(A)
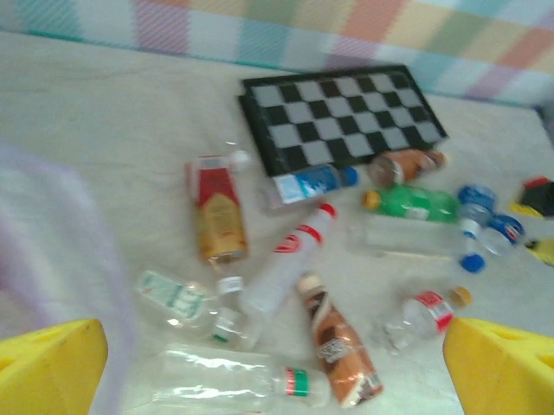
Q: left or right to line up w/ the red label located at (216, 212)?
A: left
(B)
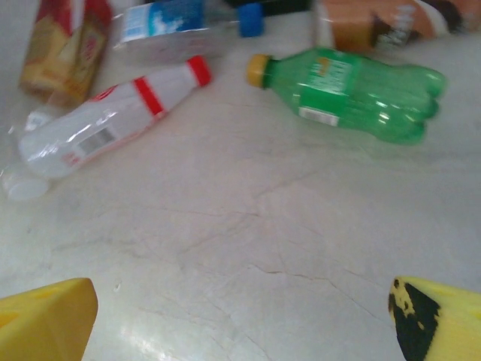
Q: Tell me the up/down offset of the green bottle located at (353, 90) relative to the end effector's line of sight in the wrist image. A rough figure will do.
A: 3 centimetres up
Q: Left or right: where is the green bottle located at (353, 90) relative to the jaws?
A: right
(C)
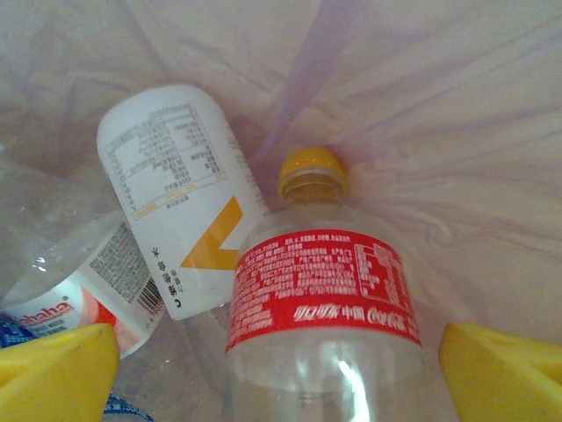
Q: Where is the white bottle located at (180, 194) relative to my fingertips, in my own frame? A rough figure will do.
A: 4 centimetres to the left, 1 centimetre up, 7 centimetres forward
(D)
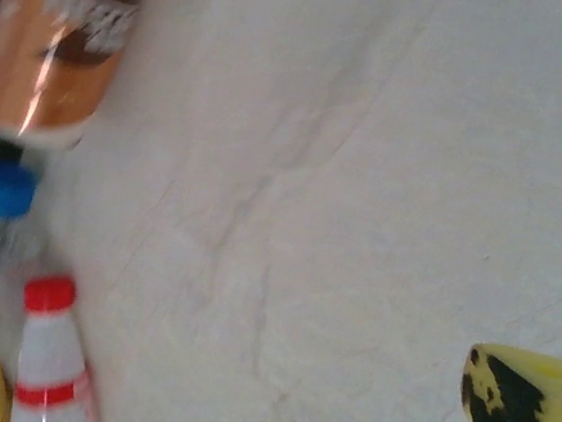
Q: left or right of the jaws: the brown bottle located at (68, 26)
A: left
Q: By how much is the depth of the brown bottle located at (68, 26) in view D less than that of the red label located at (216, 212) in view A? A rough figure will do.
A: 22 centimetres
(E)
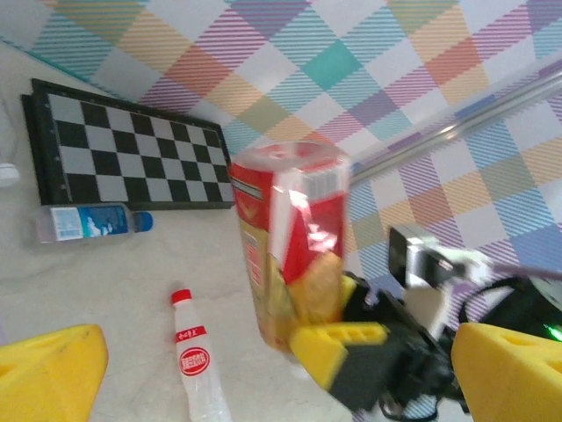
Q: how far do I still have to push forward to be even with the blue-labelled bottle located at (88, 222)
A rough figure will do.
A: roughly 31 centimetres
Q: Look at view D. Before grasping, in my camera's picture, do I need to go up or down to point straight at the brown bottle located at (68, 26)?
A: up
